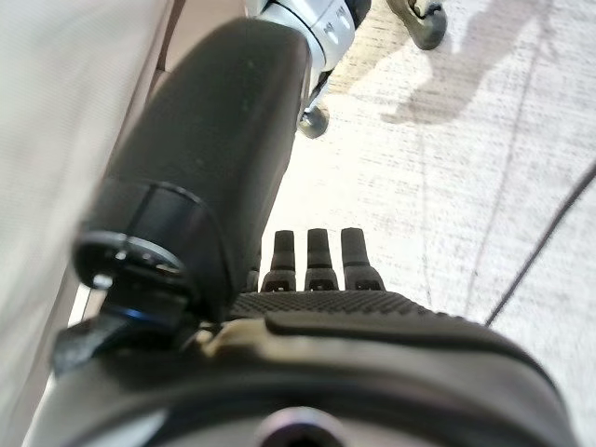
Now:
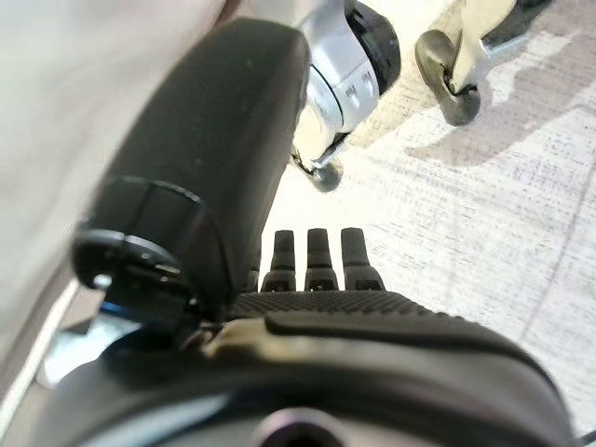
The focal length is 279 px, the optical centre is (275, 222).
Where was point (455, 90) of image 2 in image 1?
[421, 13]
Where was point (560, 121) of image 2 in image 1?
[522, 29]
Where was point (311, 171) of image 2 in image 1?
[301, 118]
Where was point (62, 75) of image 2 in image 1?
[52, 31]
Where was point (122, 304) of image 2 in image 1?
on the gripper
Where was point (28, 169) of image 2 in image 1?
[35, 132]
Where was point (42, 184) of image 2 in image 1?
[51, 147]
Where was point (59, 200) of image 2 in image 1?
[69, 163]
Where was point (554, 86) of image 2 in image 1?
out of view
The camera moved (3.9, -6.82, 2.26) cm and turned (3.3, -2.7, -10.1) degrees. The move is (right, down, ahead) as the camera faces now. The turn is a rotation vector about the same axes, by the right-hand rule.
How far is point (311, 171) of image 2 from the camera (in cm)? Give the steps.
In image 1: (301, 118)
Lens distortion: small
With the camera's turn undone = (301, 118) rotated by (-3.3, 2.7, 10.1) degrees = (330, 142)
Disparity in y = 142 - 171 = -29 px
Pixels from centre = 142 - 222 = -80 px
Depth = (focal length × move down - pixels from centre × move ahead) / disparity = (279 × (-6.82) - (-80) × 2.26) / (-29) = (-1902.78 - (-180.8)) / (-29) = -1721.98 / (-29) = 59.4 cm
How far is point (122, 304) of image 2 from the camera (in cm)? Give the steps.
In image 1: it moves with the camera, so can't triangulate
Depth by eye ≈ 5.2 cm
